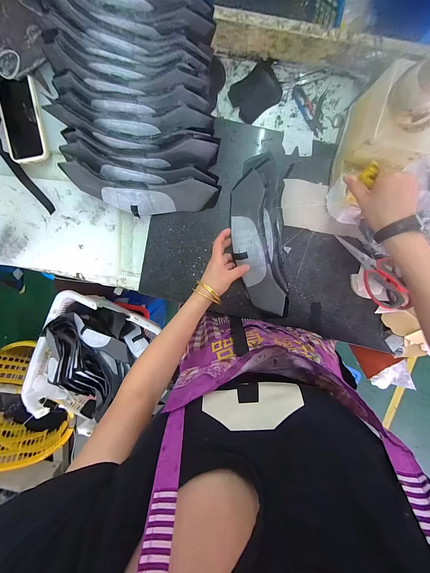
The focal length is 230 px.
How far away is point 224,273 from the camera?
0.424 meters

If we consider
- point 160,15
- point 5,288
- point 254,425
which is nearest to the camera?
point 254,425

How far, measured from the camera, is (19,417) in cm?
103.3

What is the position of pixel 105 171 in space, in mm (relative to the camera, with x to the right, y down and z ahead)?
(-216, -227, 448)

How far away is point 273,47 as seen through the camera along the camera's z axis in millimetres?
428

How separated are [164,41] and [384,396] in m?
1.712

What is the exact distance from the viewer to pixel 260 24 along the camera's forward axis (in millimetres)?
393

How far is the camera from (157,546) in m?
0.136

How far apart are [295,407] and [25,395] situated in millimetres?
909

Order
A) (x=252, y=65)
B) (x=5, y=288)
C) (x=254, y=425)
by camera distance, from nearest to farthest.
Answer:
1. (x=254, y=425)
2. (x=252, y=65)
3. (x=5, y=288)

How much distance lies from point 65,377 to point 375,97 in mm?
980

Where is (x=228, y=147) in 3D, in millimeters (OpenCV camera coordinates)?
(28, -287, 466)

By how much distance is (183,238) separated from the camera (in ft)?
1.640

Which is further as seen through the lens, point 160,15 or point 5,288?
point 5,288

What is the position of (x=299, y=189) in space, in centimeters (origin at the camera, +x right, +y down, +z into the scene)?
(17.5, -20.0, 46.8)

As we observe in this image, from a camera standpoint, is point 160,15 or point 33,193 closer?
point 160,15

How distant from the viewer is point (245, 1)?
804 mm

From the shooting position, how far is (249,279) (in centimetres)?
48.8

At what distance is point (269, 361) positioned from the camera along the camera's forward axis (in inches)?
11.43

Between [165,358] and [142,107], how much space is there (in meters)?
0.446

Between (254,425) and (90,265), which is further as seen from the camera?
(90,265)

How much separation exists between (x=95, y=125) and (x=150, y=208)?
175 millimetres

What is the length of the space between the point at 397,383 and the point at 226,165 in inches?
28.90
